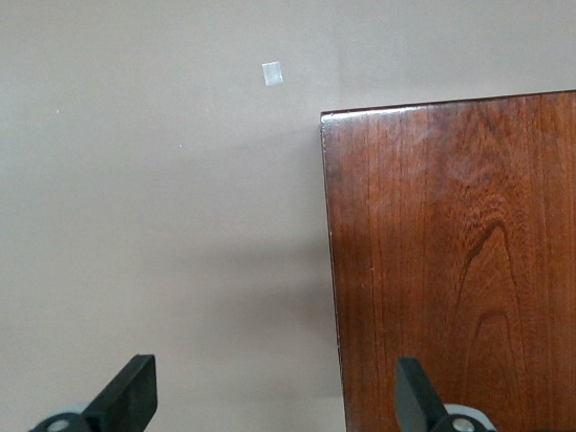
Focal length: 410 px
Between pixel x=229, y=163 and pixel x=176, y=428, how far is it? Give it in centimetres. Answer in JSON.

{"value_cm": 43.7}

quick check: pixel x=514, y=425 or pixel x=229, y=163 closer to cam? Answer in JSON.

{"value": "pixel x=514, y=425"}

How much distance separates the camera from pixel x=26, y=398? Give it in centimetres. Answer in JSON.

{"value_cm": 66.7}

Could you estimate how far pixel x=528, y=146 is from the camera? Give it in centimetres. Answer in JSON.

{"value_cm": 36.0}

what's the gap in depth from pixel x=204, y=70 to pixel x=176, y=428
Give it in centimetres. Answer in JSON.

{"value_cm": 9.3}

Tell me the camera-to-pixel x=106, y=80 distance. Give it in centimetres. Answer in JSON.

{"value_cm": 57.9}

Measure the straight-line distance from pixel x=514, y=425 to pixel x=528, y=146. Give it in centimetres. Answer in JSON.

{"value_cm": 28.2}

